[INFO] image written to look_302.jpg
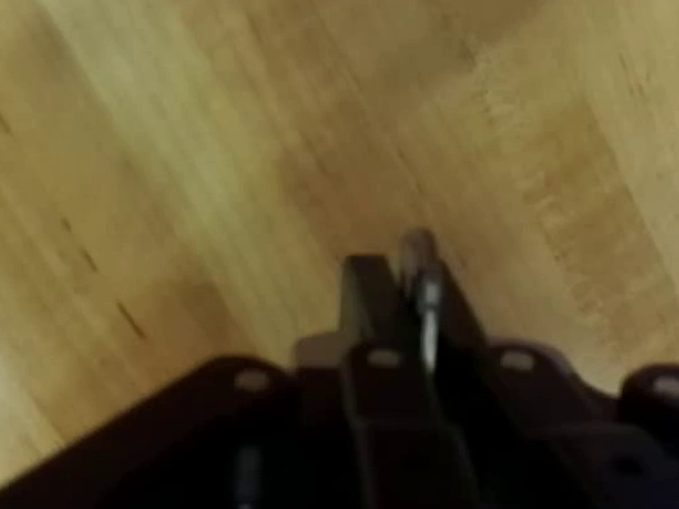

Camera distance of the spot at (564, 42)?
24.0 cm.
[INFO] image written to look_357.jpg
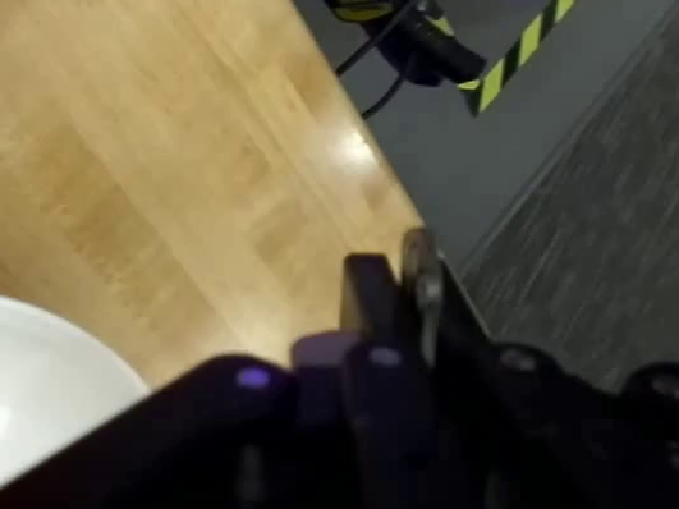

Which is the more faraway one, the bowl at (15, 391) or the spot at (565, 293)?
The spot at (565, 293).
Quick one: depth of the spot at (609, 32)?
205.9 cm.
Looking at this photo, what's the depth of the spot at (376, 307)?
14.8 cm.
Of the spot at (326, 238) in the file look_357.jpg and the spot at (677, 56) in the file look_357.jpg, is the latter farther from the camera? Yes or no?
Yes.
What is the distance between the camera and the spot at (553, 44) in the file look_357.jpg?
195.2 cm.
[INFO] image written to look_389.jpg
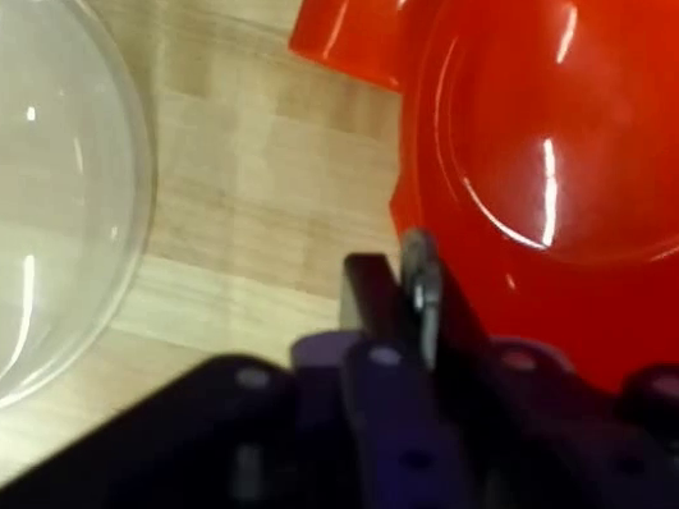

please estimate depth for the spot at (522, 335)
24.1 cm.
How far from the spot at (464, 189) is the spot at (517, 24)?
5.1 cm.
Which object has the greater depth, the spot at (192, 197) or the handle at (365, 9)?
The spot at (192, 197).
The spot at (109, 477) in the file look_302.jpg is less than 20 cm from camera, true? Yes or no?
Yes.
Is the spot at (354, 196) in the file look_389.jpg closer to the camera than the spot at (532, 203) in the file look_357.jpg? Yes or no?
Yes.
